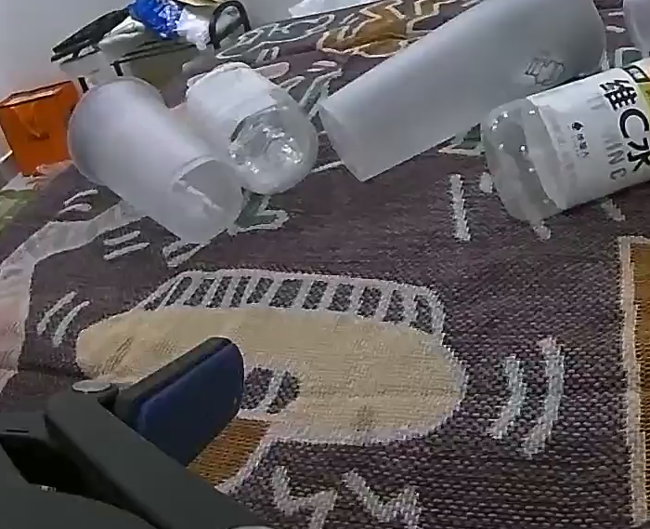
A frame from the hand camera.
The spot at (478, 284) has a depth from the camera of 31.3 centimetres.
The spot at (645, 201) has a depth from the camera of 31.8 centimetres.
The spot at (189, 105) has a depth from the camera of 46.0 centimetres.
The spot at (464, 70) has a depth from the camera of 40.4 centimetres.
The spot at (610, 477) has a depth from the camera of 21.3 centimetres.
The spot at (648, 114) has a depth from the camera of 29.4 centimetres.
